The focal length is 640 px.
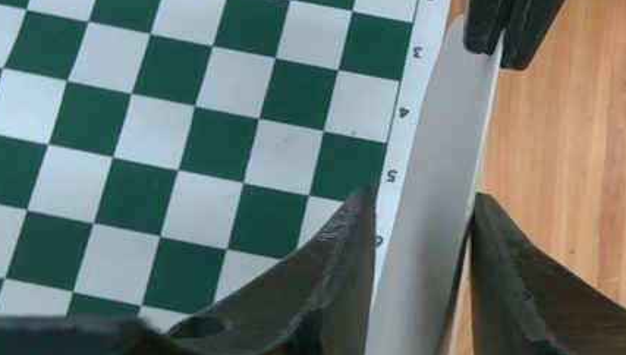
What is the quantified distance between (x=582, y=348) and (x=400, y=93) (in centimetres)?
30.6

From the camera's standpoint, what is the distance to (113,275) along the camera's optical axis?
0.369 meters

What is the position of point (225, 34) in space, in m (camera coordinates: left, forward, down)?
(0.050, 0.380, -0.084)

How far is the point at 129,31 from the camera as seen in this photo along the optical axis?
1.268 ft

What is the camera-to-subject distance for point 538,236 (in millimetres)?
343

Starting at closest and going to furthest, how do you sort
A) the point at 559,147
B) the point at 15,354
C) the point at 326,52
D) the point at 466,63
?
1. the point at 15,354
2. the point at 466,63
3. the point at 559,147
4. the point at 326,52

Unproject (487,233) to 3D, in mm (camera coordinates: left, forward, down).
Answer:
(-31, 112, 10)

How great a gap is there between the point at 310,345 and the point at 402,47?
1.028ft

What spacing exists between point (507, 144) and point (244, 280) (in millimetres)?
164

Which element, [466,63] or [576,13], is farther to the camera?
[576,13]

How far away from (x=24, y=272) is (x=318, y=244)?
1.010 feet

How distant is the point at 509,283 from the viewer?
0.296 feet

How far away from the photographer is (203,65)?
1.242ft

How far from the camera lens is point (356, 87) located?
0.366m

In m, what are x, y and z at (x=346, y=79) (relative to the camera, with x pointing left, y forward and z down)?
(-0.020, 0.367, -0.057)

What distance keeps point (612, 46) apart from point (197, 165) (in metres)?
0.251

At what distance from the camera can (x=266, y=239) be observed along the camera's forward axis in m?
0.361

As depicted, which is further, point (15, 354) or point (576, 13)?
point (576, 13)

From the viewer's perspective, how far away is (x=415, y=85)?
361mm

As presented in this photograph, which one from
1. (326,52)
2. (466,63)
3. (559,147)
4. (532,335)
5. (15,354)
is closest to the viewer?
(15,354)

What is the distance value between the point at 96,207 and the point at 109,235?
0.017 metres

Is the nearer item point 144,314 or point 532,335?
point 532,335

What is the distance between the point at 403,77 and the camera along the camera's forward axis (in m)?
0.363
